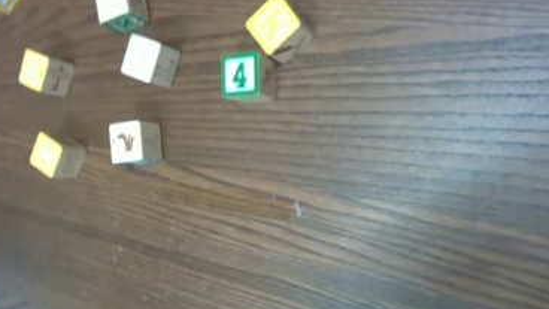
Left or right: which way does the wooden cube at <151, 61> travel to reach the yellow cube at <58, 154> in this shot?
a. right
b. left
b.
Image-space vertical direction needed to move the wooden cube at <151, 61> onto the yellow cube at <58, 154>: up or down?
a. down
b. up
a.
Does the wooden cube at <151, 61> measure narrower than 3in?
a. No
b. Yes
b.
